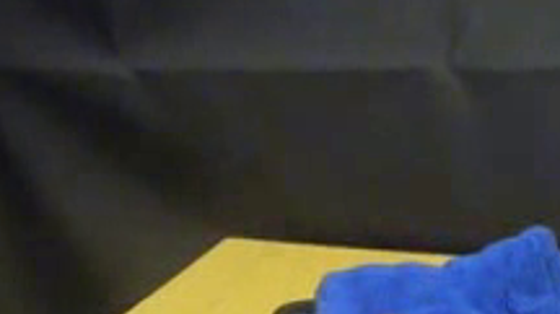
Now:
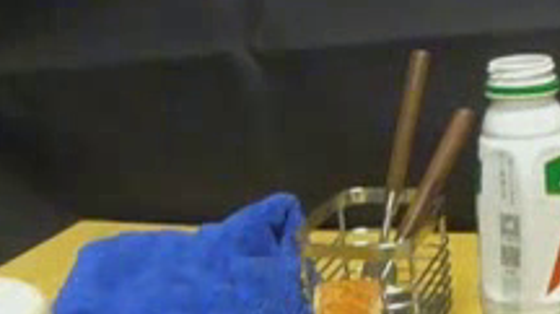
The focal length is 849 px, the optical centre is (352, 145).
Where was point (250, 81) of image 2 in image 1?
[445, 100]
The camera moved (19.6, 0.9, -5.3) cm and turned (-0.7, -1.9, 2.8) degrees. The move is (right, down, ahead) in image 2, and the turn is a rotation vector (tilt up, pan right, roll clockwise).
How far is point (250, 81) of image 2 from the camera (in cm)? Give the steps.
Same point in image 1: (445, 100)
Lens distortion: too large to triangulate
Depth ≈ 77.8 cm
